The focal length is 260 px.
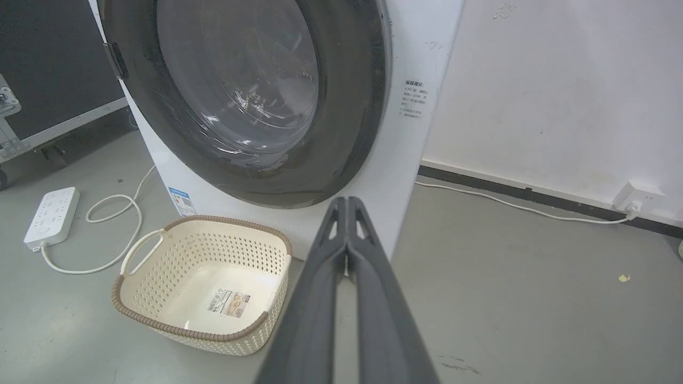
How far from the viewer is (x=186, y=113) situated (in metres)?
0.487

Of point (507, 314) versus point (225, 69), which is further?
point (507, 314)

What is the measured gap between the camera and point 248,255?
0.630m

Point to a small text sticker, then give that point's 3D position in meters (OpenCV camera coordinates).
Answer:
(413, 98), at (0.093, -0.116, 0.330)

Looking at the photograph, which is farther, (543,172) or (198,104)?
(543,172)

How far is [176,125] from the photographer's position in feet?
1.611

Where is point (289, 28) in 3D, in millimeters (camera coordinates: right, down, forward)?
(-73, -235, 374)

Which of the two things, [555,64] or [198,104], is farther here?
[555,64]

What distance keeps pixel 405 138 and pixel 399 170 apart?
0.055 metres

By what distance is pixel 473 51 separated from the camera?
0.715m

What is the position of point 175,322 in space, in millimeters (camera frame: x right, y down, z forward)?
(-353, 286, 550)

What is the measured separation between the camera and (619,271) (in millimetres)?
691

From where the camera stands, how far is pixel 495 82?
29.08 inches

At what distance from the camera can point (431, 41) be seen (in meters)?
0.288

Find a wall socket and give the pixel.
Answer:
[637, 196]

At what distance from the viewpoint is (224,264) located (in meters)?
0.655

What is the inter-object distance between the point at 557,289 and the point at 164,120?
0.988 m

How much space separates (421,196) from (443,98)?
330mm

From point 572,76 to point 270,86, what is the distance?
2.562 ft
